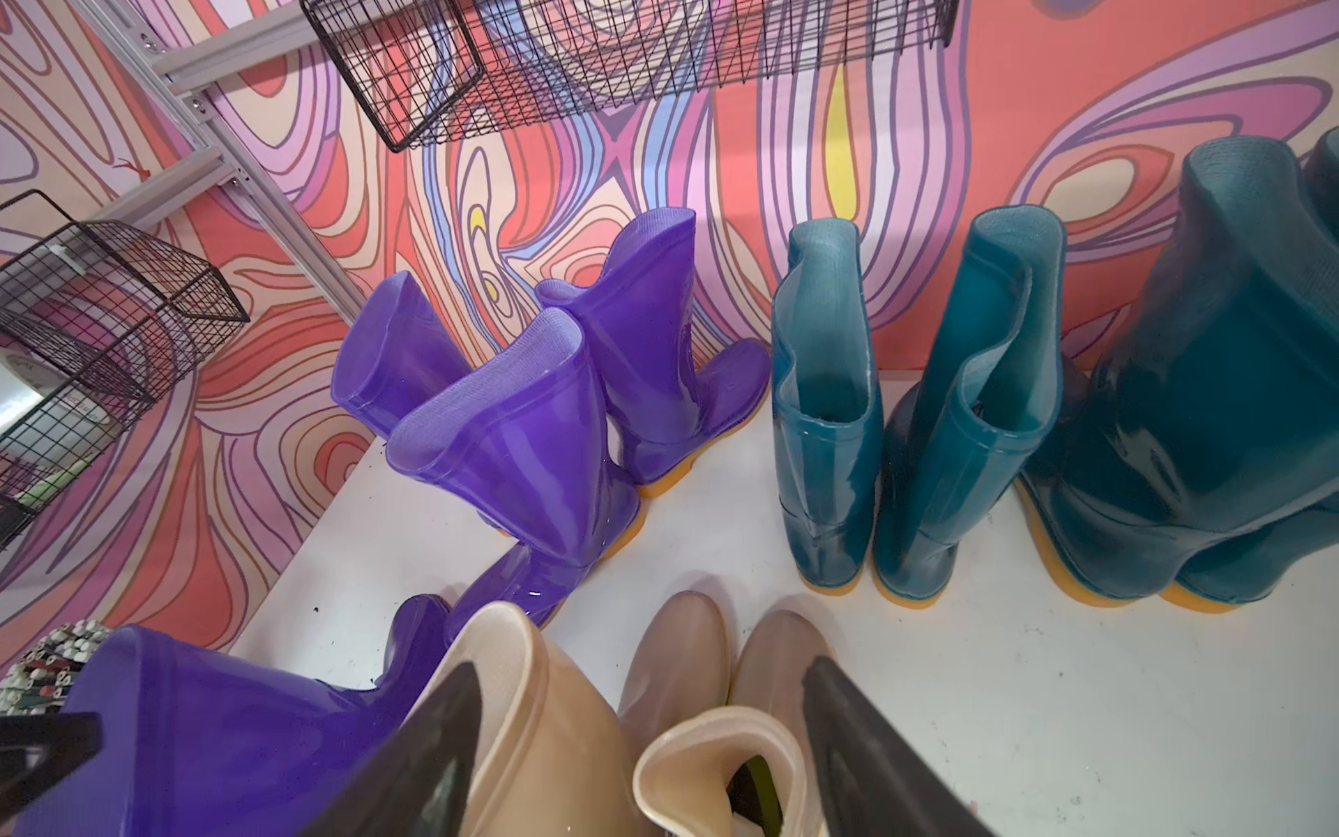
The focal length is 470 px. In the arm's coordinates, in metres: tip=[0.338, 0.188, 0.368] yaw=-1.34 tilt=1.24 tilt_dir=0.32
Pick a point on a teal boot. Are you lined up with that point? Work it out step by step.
Teal boot: pixel (973, 420)
Going straight down, the gripper lands: below the image
Error right in the image ≈ 0.131 m
Error up in the image ≈ 0.118 m
Image right, in the arm's axes = (cos(yaw), sin(yaw)) = (cos(-1.34), sin(-1.34)) = (0.229, -0.973)
Image up, in the arm's axes = (-sin(yaw), cos(yaw)) = (0.973, 0.229)
Move = error right × image right + error up × image up = 0.131 × (0.229, -0.973) + 0.118 × (0.973, 0.229) = (0.145, -0.100) m
Target = tip + move = (0.338, 0.188) + (0.145, -0.100) = (0.483, 0.088) m
Length of the move = √(0.145² + (-0.100)²) = 0.176 m
Lined up (within 0.02 m)? 0.176 ≥ 0.02, so no
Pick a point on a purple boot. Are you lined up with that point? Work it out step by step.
Purple boot: pixel (676, 408)
Going straight down, the gripper lands: below the image
Error right in the image ≈ -0.031 m
Error up in the image ≈ 0.304 m
Image right, in the arm's axes = (cos(yaw), sin(yaw)) = (cos(-1.34), sin(-1.34)) = (0.229, -0.973)
Image up, in the arm's axes = (-sin(yaw), cos(yaw)) = (0.973, 0.229)
Move = error right × image right + error up × image up = -0.031 × (0.229, -0.973) + 0.304 × (0.973, 0.229) = (0.289, 0.100) m
Target = tip + move = (0.338, 0.188) + (0.289, 0.100) = (0.627, 0.288) m
Length of the move = √(0.289² + 0.100²) = 0.306 m
Lined up (within 0.02 m)? 0.306 ≥ 0.02, so no
